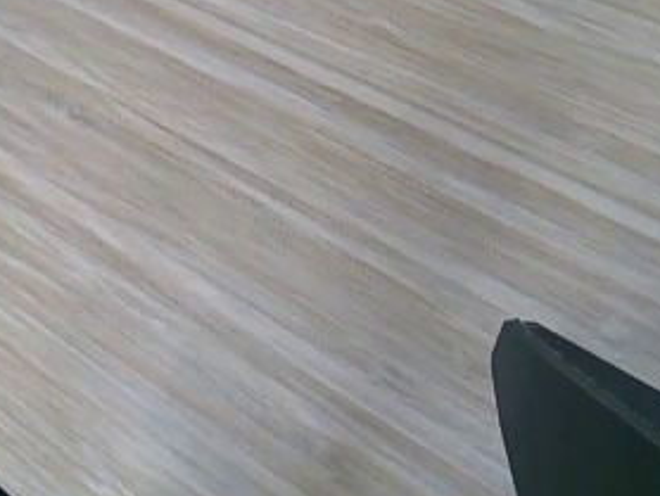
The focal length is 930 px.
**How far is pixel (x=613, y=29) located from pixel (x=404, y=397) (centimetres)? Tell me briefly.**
I'd say 9.4 cm.

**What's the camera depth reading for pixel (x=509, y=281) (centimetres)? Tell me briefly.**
20.4 cm, roughly.

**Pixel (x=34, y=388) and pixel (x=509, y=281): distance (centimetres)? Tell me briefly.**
I get 12.0 cm.

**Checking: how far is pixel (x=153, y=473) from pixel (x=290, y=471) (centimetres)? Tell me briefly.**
approx 3.4 cm

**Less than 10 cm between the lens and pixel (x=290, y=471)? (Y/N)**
N

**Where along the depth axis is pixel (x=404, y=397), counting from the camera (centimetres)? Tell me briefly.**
It's about 20.4 cm away.

